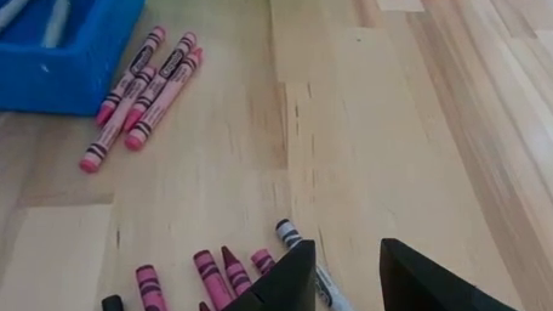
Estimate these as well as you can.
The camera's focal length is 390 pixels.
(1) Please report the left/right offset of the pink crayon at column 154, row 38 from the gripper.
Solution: 12.1 centimetres to the left.
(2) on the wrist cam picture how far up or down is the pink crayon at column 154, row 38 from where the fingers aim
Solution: 5.6 centimetres up.
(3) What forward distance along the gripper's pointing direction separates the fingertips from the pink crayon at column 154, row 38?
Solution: 18.8 centimetres.
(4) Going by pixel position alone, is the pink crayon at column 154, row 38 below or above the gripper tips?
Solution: Above.
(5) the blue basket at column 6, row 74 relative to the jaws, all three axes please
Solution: 16.8 centimetres to the left, then 3.9 centimetres up, then 10.9 centimetres forward.
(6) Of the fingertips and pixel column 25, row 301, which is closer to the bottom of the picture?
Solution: Pixel column 25, row 301.
